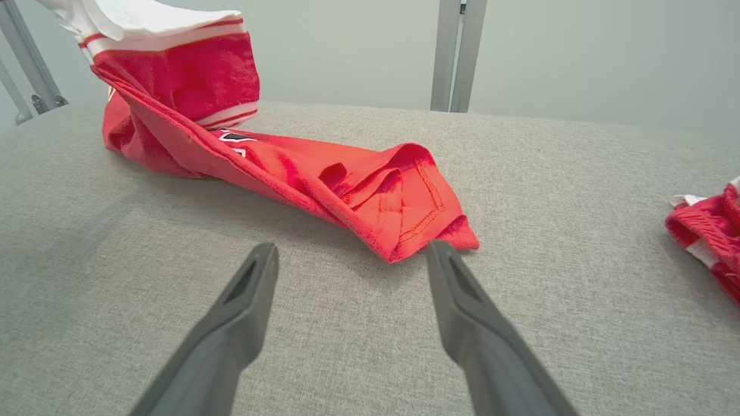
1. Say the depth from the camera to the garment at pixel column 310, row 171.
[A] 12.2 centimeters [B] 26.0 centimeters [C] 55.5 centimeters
B
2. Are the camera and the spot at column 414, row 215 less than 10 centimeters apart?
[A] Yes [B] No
B
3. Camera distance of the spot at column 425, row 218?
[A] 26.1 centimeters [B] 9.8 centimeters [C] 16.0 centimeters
A
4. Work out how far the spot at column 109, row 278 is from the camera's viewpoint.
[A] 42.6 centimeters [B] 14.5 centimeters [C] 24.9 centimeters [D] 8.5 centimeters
C
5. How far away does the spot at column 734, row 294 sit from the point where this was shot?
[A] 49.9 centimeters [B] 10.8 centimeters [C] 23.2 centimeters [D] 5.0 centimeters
C
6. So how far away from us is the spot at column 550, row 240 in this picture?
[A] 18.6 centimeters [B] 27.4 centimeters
B
